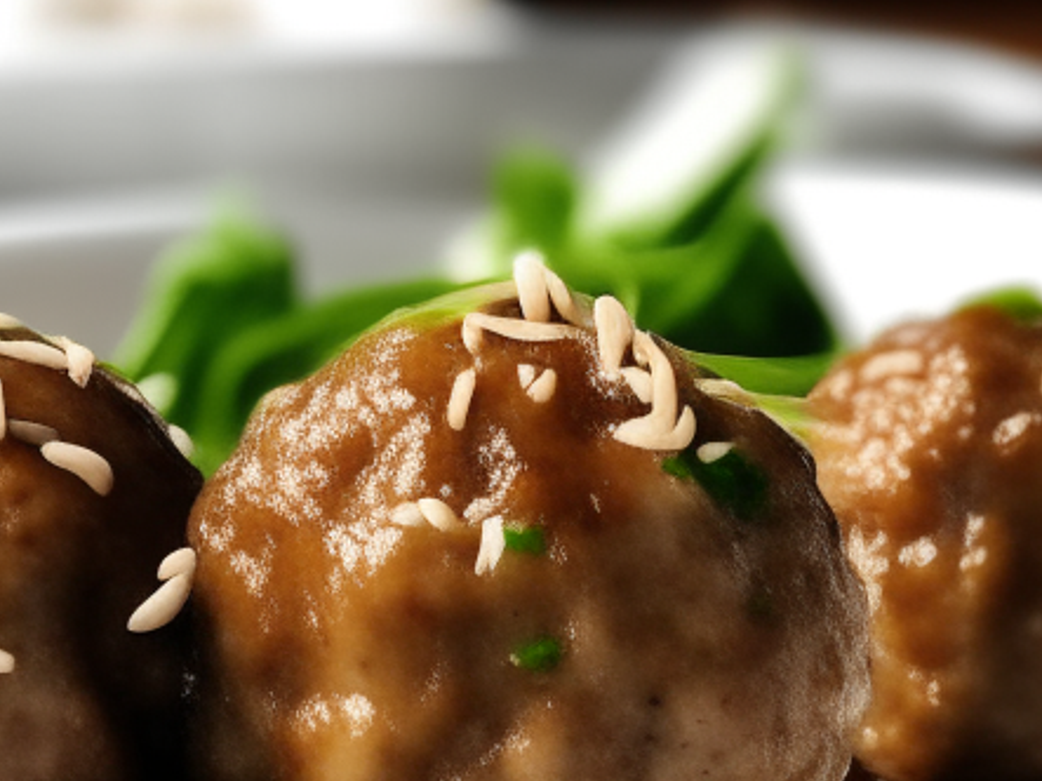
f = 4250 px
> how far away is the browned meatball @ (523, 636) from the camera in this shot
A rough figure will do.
248 mm
